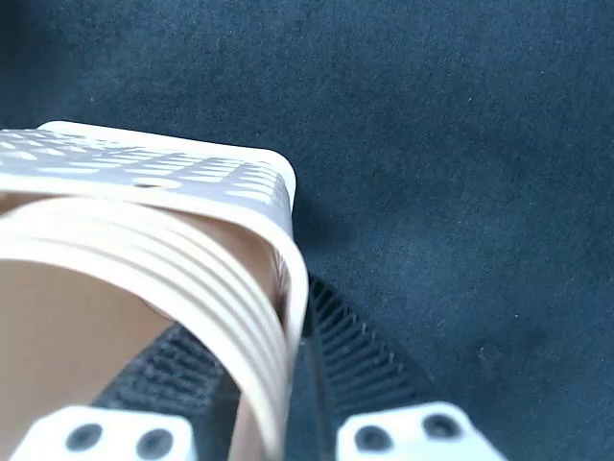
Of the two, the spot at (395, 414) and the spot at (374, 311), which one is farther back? the spot at (374, 311)
